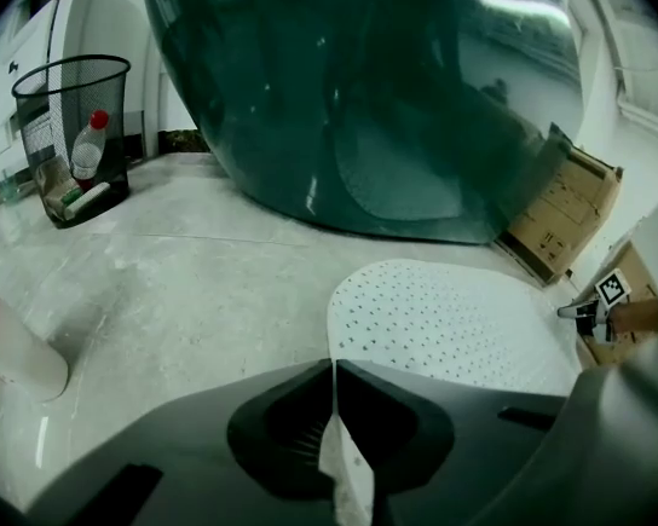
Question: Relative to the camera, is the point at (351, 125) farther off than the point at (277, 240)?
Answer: Nope

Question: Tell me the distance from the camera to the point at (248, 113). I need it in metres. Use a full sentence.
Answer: Measured from the camera, the point at (248, 113) is 0.169 m away.

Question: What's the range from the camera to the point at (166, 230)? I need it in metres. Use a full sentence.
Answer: Relative to the camera, the point at (166, 230) sits at a depth of 0.212 m.

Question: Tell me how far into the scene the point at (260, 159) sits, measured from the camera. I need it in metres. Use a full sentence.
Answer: Measured from the camera, the point at (260, 159) is 0.218 m away.

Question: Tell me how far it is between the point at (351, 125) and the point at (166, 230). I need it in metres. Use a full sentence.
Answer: From the point at (351, 125) to the point at (166, 230) it is 0.280 m.

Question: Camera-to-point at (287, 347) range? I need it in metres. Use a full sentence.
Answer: In this image, the depth of the point at (287, 347) is roughly 0.142 m.

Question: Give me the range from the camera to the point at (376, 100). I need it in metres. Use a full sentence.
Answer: Relative to the camera, the point at (376, 100) sits at a depth of 0.152 m.

